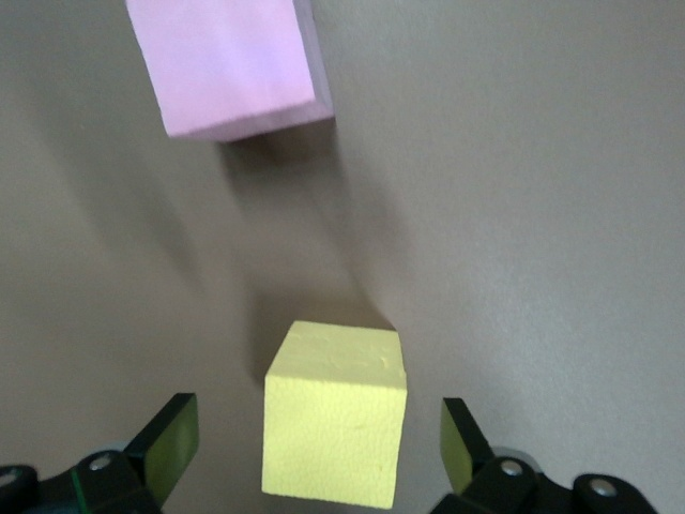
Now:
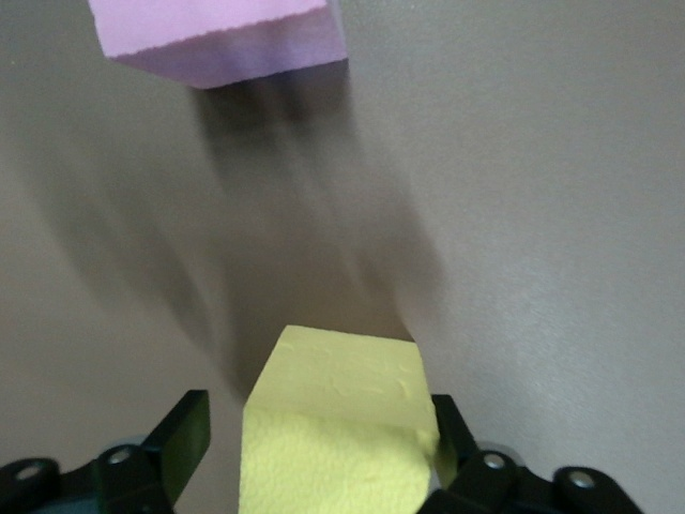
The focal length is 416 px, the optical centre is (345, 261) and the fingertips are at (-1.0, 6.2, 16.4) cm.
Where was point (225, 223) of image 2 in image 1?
[244, 241]
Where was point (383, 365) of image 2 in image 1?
[369, 347]
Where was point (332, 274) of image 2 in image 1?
[329, 279]
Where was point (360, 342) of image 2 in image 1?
[352, 332]
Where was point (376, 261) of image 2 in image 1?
[363, 268]
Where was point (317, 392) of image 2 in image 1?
[319, 366]
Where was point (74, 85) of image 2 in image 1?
[128, 141]
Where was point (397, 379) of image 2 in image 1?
[379, 356]
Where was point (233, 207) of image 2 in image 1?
[250, 229]
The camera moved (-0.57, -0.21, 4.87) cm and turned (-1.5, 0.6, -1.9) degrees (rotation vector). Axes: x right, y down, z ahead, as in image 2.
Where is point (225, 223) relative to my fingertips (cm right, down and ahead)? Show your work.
In image 1: (244, 241)
Lens distortion: small
Without the rotation = (244, 241) rotated by (1.5, -0.6, 1.9) degrees = (240, 227)
Disparity in x = 240 - 225 = 15 px
Pixels from centre = 240 - 345 = -105 px
Depth = (focal length * move right - pixels from centre * move ahead) / disparity = (416 * (-0.57) - (-105) * 4.87) / 15 = (-237.12 - (-511.35)) / 15 = 274.23 / 15 = 18.3 cm
Right of the camera = (x - centre x) * depth / focal length = (225 - 345) * 18.3 / 416 = -5.3 cm
Down from the camera = (y - centre y) * depth / focal length = (223 - 261) * 18.3 / 416 = -1.7 cm
Offset = (right, down, depth) - fingertips = (-5.3, -1.7, 18.3) - (-1.0, 6.2, 16.4) = (-4.3, -7.9, 1.9) cm
Is that point where the fingertips would close? no
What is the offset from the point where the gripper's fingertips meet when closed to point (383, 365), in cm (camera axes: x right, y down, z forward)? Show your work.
In image 1: (369, 347)
Lens distortion: small
Without the rotation = (369, 347) rotated by (1.5, -0.6, 1.9) degrees = (362, 336)
Disparity in y = 336 - 365 = -29 px
Pixels from centre = 336 - 261 = 75 px
Depth = (focal length * move down - pixels from centre * move ahead) / disparity = (416 * (-0.21) - 75 * 4.87) / (-29) = (-87.36 - 365.25) / (-29) = -452.61 / (-29) = 15.6 cm
Right of the camera = (x - centre x) * depth / focal length = (383 - 345) * 15.6 / 416 = 1.4 cm
Down from the camera = (y - centre y) * depth / focal length = (365 - 261) * 15.6 / 416 = 3.9 cm
Offset = (right, down, depth) - fingertips = (1.4, 3.9, 15.6) - (-1.0, 6.2, 16.4) = (2.4, -2.3, -0.8) cm
Is that point where the fingertips would close? no
